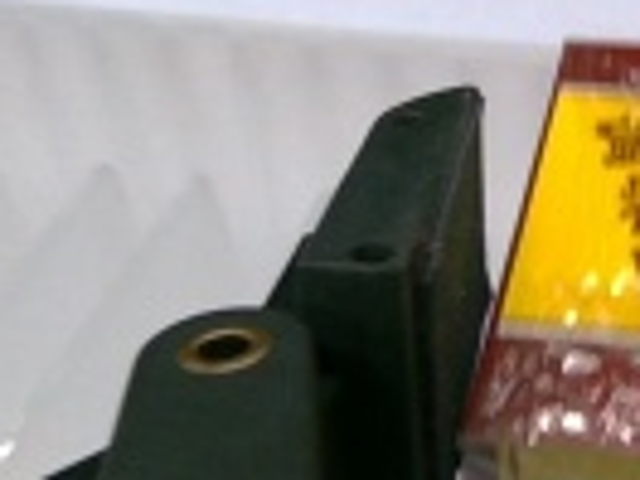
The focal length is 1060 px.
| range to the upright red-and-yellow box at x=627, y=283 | 3.2 in |
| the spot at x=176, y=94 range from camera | 8.3 in |
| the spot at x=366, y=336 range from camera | 2.9 in |
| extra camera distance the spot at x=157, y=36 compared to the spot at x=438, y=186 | 4.8 in |
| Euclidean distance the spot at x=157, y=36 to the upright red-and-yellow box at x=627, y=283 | 5.5 in |
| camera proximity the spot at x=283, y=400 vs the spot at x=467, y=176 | the spot at x=283, y=400 |
